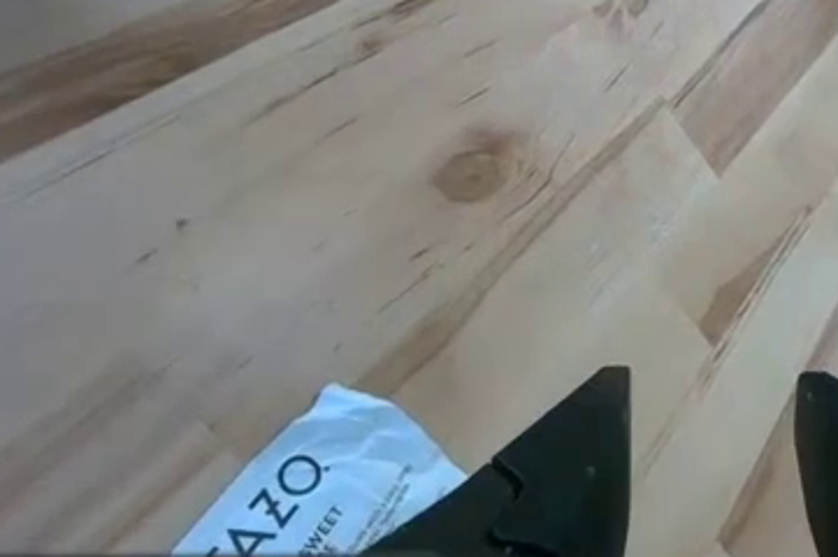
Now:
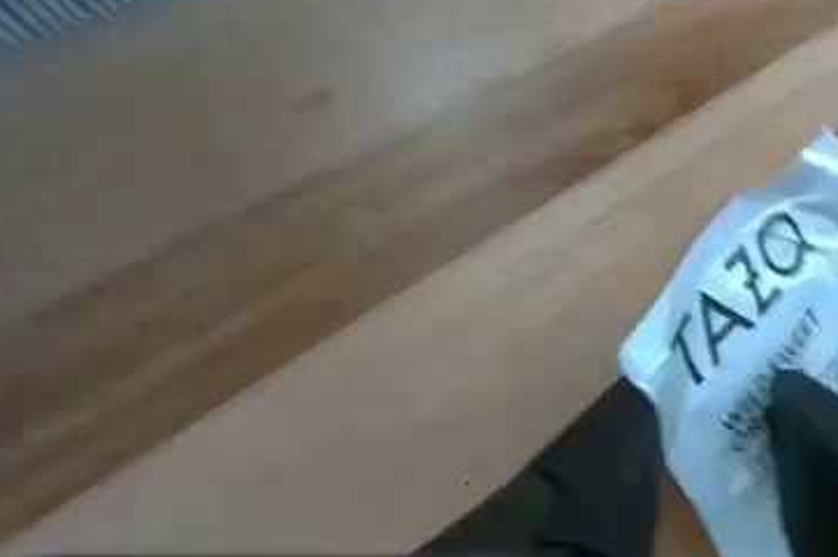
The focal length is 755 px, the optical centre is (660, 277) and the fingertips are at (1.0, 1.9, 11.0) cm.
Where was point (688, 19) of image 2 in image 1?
[163, 27]
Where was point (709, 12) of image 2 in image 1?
[181, 22]
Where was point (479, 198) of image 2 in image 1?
[31, 120]
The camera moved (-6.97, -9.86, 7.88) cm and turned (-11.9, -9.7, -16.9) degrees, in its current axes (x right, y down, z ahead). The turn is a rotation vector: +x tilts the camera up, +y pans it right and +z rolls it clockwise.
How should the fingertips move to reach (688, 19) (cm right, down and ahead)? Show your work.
Match in image 1: (163, 27)
Lens distortion: small
With the camera's turn undone = (163, 27) rotated by (11.9, 9.7, 16.9) degrees = (400, -254)
Parallax in x = 400 - 688 = -288 px
Pixels from centre = 400 - 660 = -260 px
Depth = (focal length × move right - pixels from centre × move ahead) / parallax = (755 × (-6.97) - (-260) × 7.88) / (-288) = (-5262.35 - (-2048.8)) / (-288) = -3213.55 / (-288) = 11.2 cm
Right of the camera = (x - centre x) × depth / focal length = (688 - 660) × 11.2 / 755 = 0.4 cm
Down from the camera = (y - centre y) × depth / focal length = (19 - 277) × 11.2 / 755 = -3.8 cm
From the fingertips = (right, down, depth) - fingertips = (0.4, -3.8, 11.2) - (1.0, 1.9, 11.0) = (-0.6, -5.7, 0.2) cm
Between the fingers? no
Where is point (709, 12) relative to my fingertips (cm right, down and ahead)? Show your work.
Match in image 1: (181, 22)
Lens distortion: small
With the camera's turn undone = (181, 22) rotated by (11.9, 9.7, 16.9) degrees = (418, -256)
Parallax in x = 418 - 709 = -291 px
Pixels from centre = 418 - 660 = -242 px
Depth = (focal length × move right - pixels from centre × move ahead) / parallax = (755 × (-6.97) - (-242) × 7.88) / (-291) = (-5262.35 - (-1906.96)) / (-291) = -3355.39 / (-291) = 11.5 cm
Right of the camera = (x - centre x) × depth / focal length = (709 - 660) × 11.5 / 755 = 0.7 cm
Down from the camera = (y - centre y) × depth / focal length = (12 - 277) × 11.5 / 755 = -4.0 cm
From the fingertips = (right, down, depth) - fingertips = (0.7, -4.0, 11.5) - (1.0, 1.9, 11.0) = (-0.3, -5.9, 0.5) cm
Between the fingers? no
